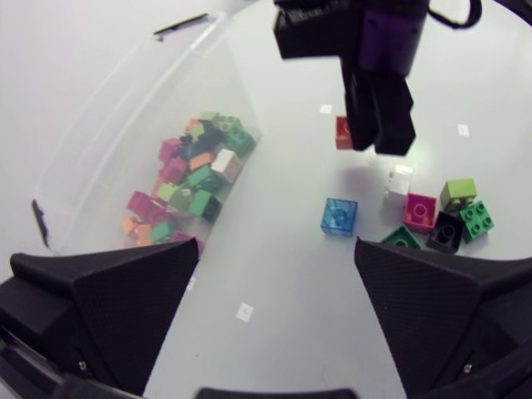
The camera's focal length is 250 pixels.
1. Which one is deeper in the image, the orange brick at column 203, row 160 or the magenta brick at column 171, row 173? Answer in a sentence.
Depth comparison of the magenta brick at column 171, row 173 and the orange brick at column 203, row 160: the farther is the orange brick.
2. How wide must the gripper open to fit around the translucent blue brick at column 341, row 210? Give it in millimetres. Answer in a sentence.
Measured across, the translucent blue brick at column 341, row 210 comes to 30 millimetres.
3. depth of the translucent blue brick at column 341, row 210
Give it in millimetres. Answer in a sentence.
Looking through the camera, the translucent blue brick at column 341, row 210 is about 241 millimetres away.
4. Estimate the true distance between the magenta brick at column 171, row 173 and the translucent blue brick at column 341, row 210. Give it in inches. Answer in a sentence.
Between the magenta brick at column 171, row 173 and the translucent blue brick at column 341, row 210, the distance is 6.6 inches.
